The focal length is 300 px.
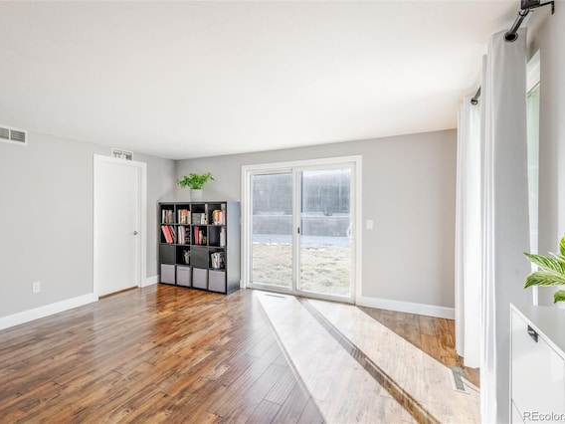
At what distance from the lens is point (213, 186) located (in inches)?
200

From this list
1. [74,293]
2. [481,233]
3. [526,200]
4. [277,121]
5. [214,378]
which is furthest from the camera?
[74,293]

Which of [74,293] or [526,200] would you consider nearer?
[526,200]

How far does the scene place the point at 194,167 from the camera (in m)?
5.28

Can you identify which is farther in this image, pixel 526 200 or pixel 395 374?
pixel 395 374

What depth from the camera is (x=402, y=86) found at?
231 centimetres

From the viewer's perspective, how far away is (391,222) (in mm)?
3883

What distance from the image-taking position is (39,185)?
11.3ft

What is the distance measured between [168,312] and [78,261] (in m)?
1.46

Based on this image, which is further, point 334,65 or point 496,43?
point 334,65

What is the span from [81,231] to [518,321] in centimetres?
455

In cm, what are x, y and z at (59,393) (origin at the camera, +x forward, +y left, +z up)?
(203, 159, -129)

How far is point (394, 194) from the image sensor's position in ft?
12.7

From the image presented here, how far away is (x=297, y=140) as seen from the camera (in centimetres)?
399

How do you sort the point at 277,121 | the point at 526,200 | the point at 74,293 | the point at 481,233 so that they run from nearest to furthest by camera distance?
the point at 526,200, the point at 481,233, the point at 277,121, the point at 74,293

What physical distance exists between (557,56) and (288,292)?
388cm

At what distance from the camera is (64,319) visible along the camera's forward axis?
3370mm

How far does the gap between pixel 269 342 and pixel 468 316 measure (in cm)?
173

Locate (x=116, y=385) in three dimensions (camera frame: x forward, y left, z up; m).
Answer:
(2.13, 1.23, -1.29)

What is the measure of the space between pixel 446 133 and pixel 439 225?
1.09 meters

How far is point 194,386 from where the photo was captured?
2141 mm

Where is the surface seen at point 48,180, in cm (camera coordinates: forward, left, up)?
(352, 290, 39)

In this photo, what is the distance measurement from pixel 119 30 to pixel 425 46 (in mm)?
1699
